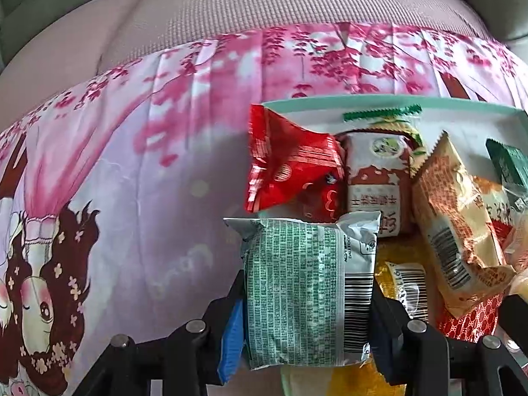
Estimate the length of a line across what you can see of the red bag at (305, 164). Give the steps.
Actual size ≈ 5.2 cm
Opposite edges: (252, 160), (343, 167)
Size in pixels = √((343 - 252)² + (167 - 160)²) = 91 px
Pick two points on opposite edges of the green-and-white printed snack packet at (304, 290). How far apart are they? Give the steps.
Actual size ≈ 4.8 cm
Opposite edges: (246, 293), (371, 287)
Size in pixels = √((371 - 246)² + (293 - 287)²) = 125 px
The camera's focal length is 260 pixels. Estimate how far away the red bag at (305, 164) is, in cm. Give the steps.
Depth = focal length · actual size / size in pixels = 260 · 5.2 / 91 = 14.9 cm
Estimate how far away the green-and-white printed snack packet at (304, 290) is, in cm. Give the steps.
Depth = focal length · actual size / size in pixels = 260 · 4.8 / 125 = 10.0 cm
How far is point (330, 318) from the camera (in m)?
0.09
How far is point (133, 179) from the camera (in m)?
0.19
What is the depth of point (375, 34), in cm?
27.0
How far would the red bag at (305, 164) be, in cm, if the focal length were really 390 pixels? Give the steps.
Depth = focal length · actual size / size in pixels = 390 · 5.2 / 91 = 22.3 cm
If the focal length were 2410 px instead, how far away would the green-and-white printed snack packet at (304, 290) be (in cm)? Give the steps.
Depth = focal length · actual size / size in pixels = 2410 · 4.8 / 125 = 92.5 cm
